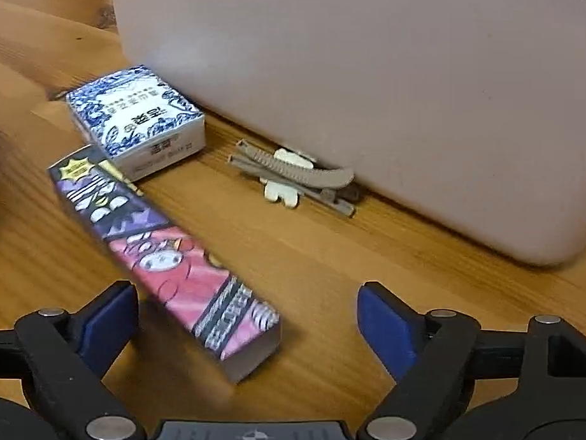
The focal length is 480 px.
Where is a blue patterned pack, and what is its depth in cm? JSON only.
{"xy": [138, 122], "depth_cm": 20.8}
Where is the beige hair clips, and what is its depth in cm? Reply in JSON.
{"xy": [297, 176], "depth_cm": 20.4}
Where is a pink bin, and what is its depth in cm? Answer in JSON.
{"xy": [386, 51], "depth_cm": 15.0}
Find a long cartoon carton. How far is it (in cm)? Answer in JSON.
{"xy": [164, 256], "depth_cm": 15.3}
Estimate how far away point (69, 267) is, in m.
0.177
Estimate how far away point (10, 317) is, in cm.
15.9
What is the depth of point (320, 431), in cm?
5.8
